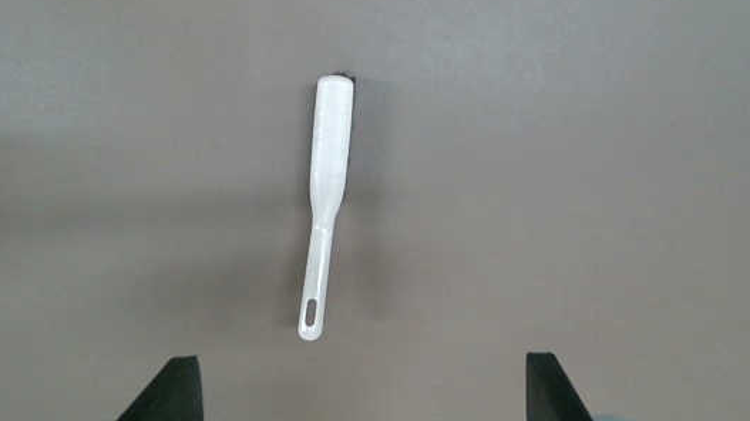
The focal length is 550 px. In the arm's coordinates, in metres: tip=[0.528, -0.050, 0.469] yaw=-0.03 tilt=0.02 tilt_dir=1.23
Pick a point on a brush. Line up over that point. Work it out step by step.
Brush: pixel (326, 181)
Where the gripper would land: (384, 176)
Offset right in the picture ≈ -0.061 m
Offset up in the picture ≈ 0.001 m
Picture right, in the arm's axes = (cos(yaw), sin(yaw)) = (cos(-0.03), sin(-0.03)) = (1.000, -0.030)
Picture up, in the arm's axes = (-sin(yaw), cos(yaw)) = (0.030, 1.000)
Move = offset right * picture right + offset up * picture up = -0.061 * (1.000, -0.030) + 0.001 * (0.030, 1.000) = (-0.061, 0.003) m
Goal = tip + move = (0.528, -0.050) + (-0.061, 0.003) = (0.467, -0.047) m
Distance to move = sqrt((-0.061)^2 + 0.003^2) = 0.061 m
Lined up to begin with (within 0.02 m)? 0.061 >= 0.02, so no
